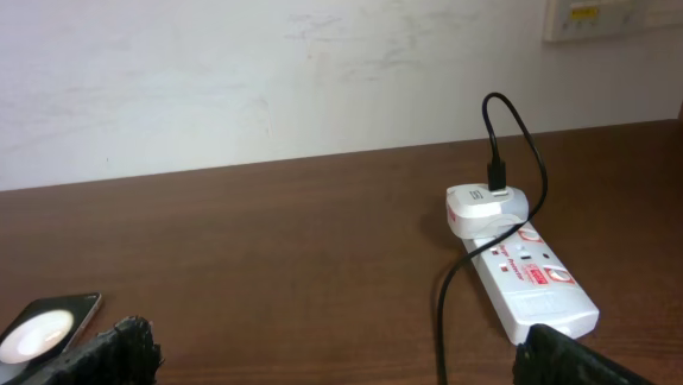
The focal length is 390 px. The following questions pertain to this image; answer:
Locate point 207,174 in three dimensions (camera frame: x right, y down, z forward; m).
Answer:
(-0.213, -0.029, 0.612)

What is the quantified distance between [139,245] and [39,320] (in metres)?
0.124

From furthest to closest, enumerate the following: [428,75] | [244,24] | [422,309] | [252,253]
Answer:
1. [428,75]
2. [244,24]
3. [252,253]
4. [422,309]

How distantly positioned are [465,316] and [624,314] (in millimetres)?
120

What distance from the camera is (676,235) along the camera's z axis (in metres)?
0.370

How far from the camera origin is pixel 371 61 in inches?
21.99

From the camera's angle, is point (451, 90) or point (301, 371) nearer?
point (301, 371)

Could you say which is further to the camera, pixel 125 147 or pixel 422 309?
pixel 125 147

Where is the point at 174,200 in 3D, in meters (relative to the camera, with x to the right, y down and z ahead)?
(-0.237, 0.011, 0.544)

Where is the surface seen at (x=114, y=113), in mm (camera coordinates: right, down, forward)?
(-343, -119, 581)

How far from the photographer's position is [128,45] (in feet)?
1.757

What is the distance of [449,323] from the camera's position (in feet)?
1.000

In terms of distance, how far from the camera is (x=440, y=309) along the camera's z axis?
316 millimetres

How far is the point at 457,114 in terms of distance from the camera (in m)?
0.603

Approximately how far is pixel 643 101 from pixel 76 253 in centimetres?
83.1

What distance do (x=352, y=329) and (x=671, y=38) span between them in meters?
0.629

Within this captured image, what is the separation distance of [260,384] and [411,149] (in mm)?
433

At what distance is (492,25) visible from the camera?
541 mm

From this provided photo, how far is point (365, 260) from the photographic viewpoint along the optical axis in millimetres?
384

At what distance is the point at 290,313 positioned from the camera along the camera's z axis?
33.2 cm

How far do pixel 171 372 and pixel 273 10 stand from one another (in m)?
0.450

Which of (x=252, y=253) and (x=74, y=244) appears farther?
(x=74, y=244)

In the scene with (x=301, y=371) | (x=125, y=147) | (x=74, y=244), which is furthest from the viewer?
(x=125, y=147)
